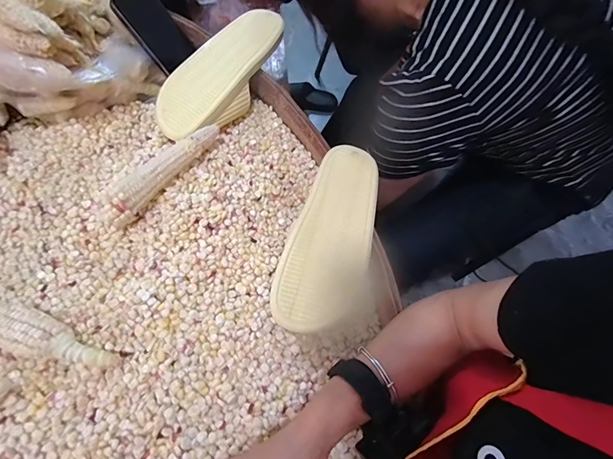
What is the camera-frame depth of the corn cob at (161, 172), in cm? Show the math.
Edges: (108, 226), (213, 124)
True span across the line of sight ≈ 18.9 cm
Span in pixels = sqrt((213 - 108)^2 + (226 - 124)^2) = 146 px
Focal length ≈ 330 px
Distance = focal length * true span / span in pixels = 330 * 18.9 / 146 = 42.7 cm
